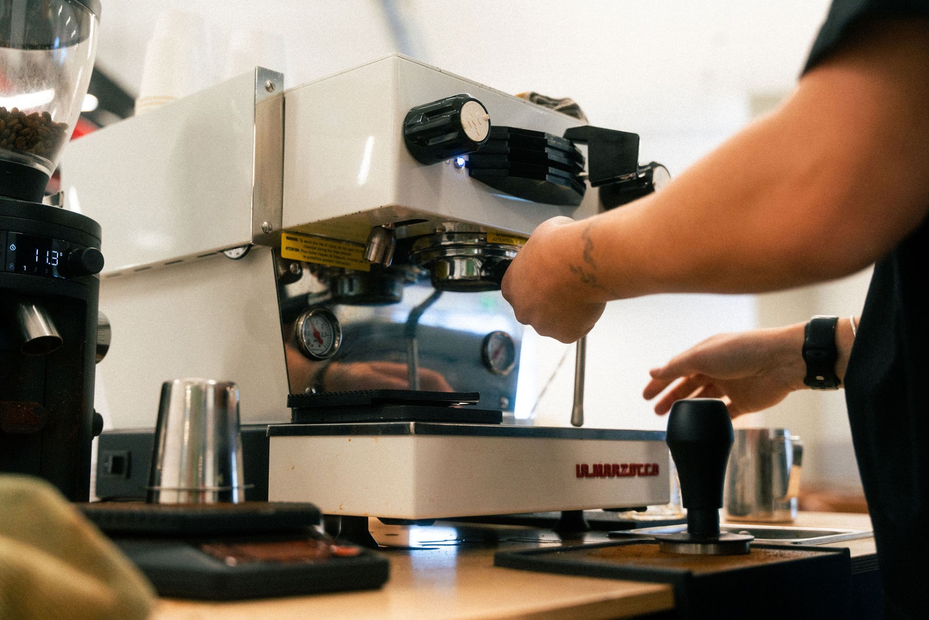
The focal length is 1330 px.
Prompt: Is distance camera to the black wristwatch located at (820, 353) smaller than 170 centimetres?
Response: yes

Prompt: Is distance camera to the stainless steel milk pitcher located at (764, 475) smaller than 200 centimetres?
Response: yes

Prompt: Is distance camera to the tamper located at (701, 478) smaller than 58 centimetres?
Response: no

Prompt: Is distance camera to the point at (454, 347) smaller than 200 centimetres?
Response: yes

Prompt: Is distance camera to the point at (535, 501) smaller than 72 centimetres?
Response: no

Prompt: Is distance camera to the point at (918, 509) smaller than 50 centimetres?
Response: no

